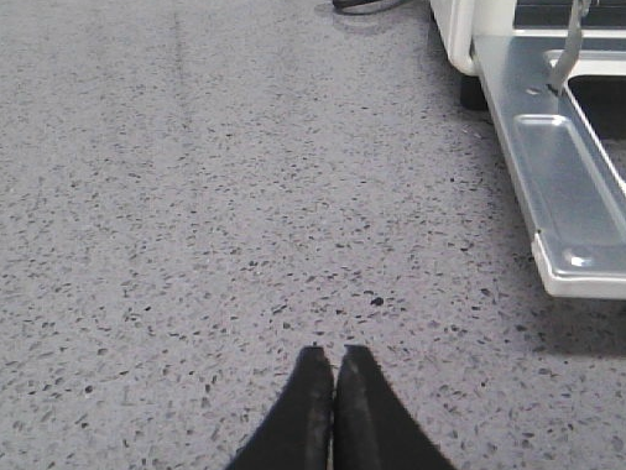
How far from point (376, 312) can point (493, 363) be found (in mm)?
39

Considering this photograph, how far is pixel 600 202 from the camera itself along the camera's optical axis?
175 mm

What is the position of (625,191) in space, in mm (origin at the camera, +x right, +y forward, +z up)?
(92, 178, 13)

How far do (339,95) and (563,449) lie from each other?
227 mm

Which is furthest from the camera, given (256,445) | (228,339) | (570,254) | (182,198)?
(182,198)

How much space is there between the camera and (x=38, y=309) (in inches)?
7.99

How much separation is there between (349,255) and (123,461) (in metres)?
0.099

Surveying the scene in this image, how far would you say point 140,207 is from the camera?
0.249m

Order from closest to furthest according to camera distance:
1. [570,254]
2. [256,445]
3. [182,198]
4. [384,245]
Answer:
[256,445] < [570,254] < [384,245] < [182,198]

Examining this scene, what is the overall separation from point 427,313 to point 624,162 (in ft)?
0.432

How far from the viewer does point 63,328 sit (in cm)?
19.6

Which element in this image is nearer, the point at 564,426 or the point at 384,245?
the point at 564,426

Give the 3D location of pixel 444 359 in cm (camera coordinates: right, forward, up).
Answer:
(3.8, 17.8, -3.6)

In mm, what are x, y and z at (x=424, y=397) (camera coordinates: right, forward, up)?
(31, 167, -44)

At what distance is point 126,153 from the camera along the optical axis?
0.937 ft

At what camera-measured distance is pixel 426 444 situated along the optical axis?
0.080 meters

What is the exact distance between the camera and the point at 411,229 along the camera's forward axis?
22.9cm

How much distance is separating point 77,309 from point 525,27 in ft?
0.729

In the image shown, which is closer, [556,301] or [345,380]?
[345,380]

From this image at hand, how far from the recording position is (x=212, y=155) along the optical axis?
0.925 feet

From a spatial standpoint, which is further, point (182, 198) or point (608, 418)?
point (182, 198)

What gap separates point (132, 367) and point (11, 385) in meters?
0.033

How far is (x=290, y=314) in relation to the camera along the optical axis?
0.640ft
